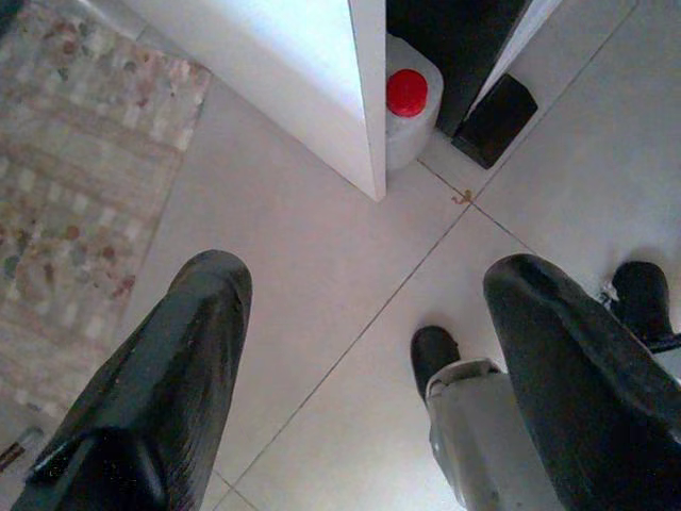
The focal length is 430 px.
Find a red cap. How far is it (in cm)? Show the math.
Position in the image: (410, 96)
Opposite edges: (407, 68), (407, 117)
Size in the image = 117 - 68 = 49 px
True size ≈ 4.3 cm
Depth = focal length × true size / size in the image = 430 × 4.3 / 49 = 37.7 cm
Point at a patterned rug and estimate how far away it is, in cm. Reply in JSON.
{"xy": [75, 192], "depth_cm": 71.5}
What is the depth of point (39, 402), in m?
0.716
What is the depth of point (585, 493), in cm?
6.8
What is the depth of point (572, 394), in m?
0.070
